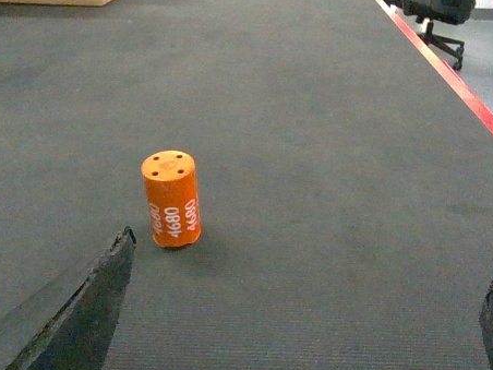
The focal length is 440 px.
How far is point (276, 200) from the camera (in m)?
0.466
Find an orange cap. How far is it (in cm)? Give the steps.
Location: (171, 198)
Edges: (165, 151), (182, 247)
Span in pixels = sqrt((182 - 165)**2 + (247 - 151)**2) = 97 px
Physical span ~ 8.8 cm
Depth = focal length * physical span / span in pixels = 440 * 8.8 / 97 = 39.9 cm
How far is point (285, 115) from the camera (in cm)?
64.6
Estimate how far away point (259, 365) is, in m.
0.311
